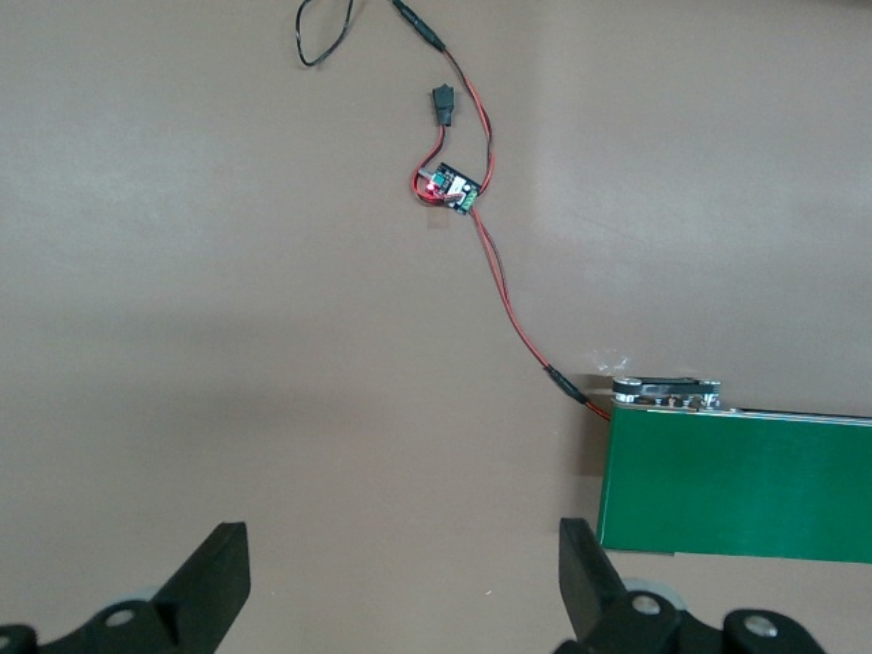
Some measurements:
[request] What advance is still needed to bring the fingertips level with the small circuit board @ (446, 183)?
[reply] around 396 mm
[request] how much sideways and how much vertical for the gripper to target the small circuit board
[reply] right: 16 mm; up: 182 mm
